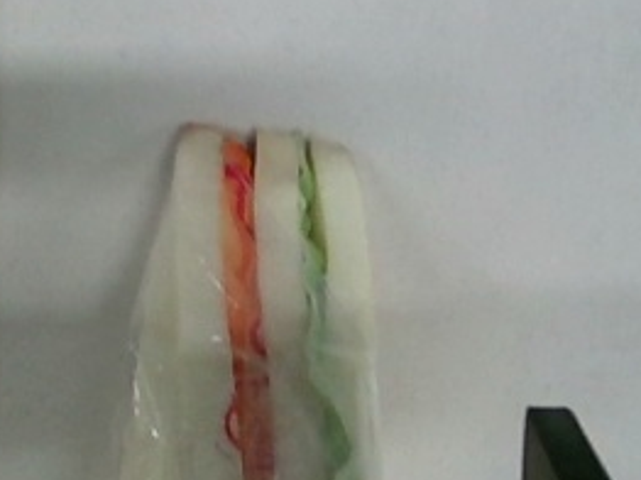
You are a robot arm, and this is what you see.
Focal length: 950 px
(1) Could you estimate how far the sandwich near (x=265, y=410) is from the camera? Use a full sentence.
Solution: The image puts the sandwich near (x=265, y=410) at a depth of 216 mm.
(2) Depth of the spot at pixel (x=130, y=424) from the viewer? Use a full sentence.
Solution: The distance from the camera to the spot at pixel (x=130, y=424) is 273 mm.
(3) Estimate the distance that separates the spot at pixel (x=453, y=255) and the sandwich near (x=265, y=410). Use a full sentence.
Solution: The real-world distance between the spot at pixel (x=453, y=255) and the sandwich near (x=265, y=410) is approximately 82 mm.
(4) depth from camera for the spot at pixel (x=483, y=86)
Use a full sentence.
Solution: The z-distance from the camera to the spot at pixel (x=483, y=86) is 260 mm.
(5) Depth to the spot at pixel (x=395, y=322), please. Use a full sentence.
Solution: Judging by eye, the spot at pixel (x=395, y=322) is 276 mm from the camera.
